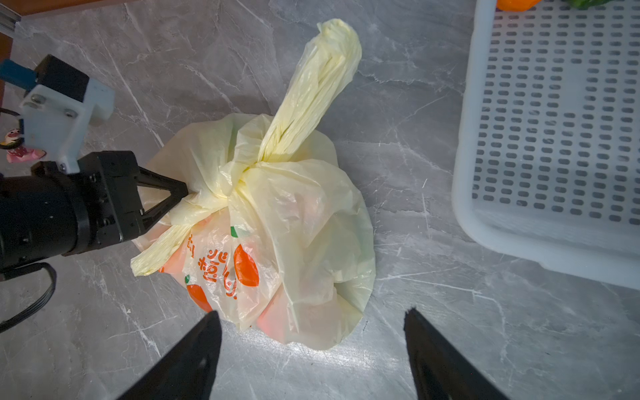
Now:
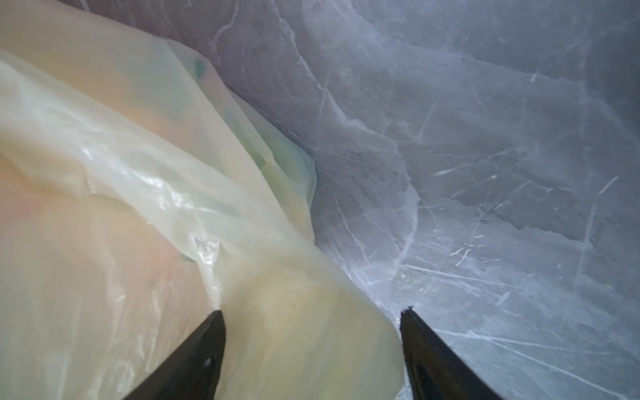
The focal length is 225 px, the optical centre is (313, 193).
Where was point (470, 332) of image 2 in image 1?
[389, 275]
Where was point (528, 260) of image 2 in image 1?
[403, 227]
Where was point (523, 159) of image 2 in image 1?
[386, 179]
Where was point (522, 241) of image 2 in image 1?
[398, 218]
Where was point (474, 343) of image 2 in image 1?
[393, 281]
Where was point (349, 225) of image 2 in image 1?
hidden
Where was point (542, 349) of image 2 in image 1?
[426, 275]
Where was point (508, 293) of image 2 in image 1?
[400, 247]
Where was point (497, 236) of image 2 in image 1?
[386, 219]
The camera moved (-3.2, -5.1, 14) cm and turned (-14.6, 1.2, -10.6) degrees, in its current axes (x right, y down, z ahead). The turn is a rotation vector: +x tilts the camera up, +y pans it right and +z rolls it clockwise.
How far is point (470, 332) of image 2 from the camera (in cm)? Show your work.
In image 1: (389, 275)
Lens distortion: small, but non-square pixels can throw off triangulation
Depth by eye: about 15.2 cm
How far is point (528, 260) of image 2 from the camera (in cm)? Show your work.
In image 1: (403, 227)
Lens distortion: small
With the camera's turn undone = (403, 227) rotated by (14.6, -1.2, 10.6) degrees = (394, 185)
Disparity in x = 394 - 528 = -134 px
Pixels from centre = 394 - 313 = 81 px
Depth = (focal length * move right - pixels from centre * move ahead) / disparity = (225 * (-3.2) - 81 * 14) / (-134) = (-720 - 1134) / (-134) = -1854 / (-134) = 13.8 cm
